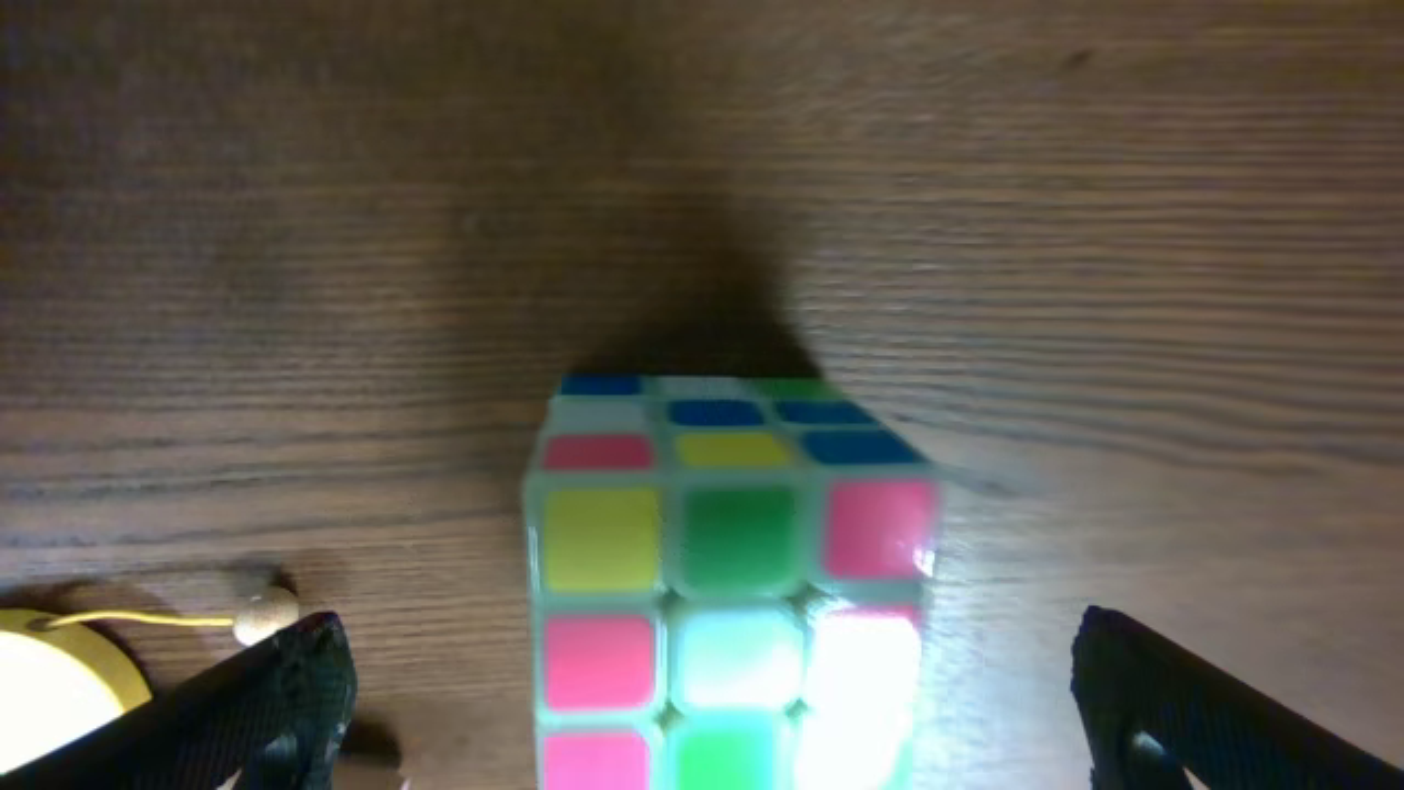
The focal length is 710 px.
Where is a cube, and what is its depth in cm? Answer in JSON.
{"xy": [733, 503], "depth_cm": 9.5}
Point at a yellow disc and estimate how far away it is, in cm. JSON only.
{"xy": [71, 679], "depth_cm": 14.3}
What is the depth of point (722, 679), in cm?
10.1
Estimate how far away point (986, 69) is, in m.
0.14
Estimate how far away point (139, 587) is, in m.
0.15
